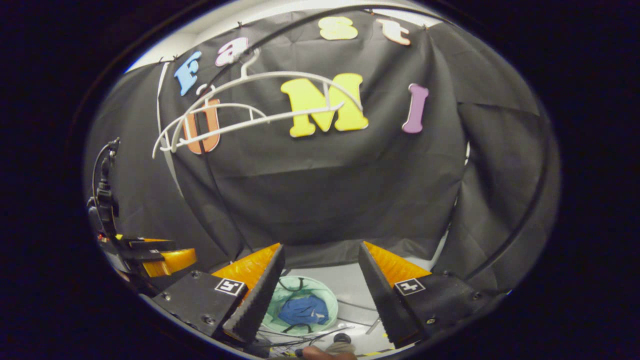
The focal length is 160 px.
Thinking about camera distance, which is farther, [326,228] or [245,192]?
[326,228]

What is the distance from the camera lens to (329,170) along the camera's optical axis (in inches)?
28.76

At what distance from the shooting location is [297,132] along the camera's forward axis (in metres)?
0.65

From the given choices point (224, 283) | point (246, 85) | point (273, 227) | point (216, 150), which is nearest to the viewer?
point (224, 283)

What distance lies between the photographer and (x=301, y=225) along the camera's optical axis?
0.88 metres

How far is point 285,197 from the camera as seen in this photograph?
788mm

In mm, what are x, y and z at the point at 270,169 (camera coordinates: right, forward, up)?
(-238, 722, 76)

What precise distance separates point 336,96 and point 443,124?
1.855 ft

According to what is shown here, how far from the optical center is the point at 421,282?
6.5cm

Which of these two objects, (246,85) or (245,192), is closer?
(246,85)

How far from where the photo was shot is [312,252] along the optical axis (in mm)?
981

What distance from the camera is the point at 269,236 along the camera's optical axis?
0.90 m

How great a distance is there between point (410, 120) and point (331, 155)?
0.43m

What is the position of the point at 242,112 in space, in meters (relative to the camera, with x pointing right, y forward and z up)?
(-0.364, 0.608, 0.371)

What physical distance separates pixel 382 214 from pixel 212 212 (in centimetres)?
106.2

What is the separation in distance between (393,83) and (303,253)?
1221mm

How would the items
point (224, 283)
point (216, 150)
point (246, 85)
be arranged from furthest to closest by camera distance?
point (216, 150) > point (246, 85) > point (224, 283)

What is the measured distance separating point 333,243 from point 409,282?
38.81 inches

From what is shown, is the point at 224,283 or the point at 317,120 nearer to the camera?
the point at 224,283

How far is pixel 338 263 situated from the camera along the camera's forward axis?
3.368 ft

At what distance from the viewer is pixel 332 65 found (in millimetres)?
521

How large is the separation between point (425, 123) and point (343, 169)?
0.50 m

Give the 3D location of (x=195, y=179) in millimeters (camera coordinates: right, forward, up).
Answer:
(-750, 734, 30)
